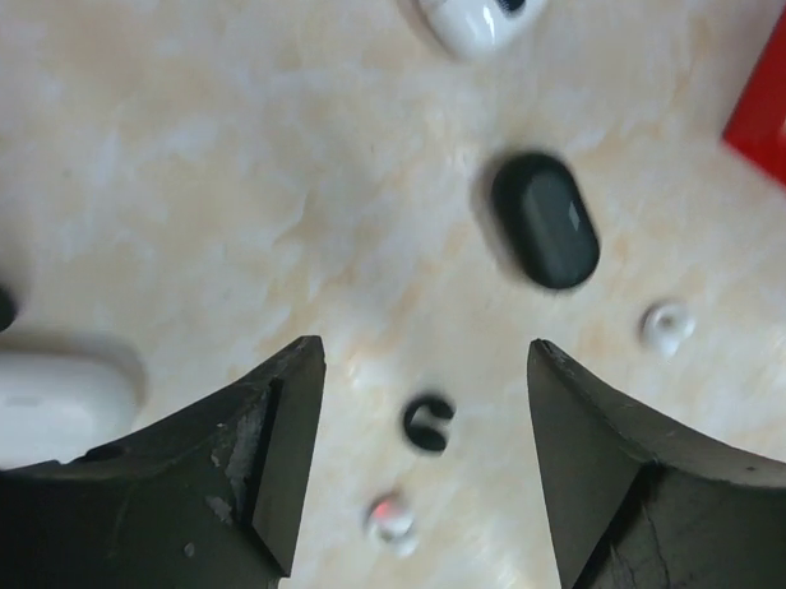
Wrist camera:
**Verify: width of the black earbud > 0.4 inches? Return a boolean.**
True

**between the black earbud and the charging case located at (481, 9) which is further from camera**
Looks like the black earbud.

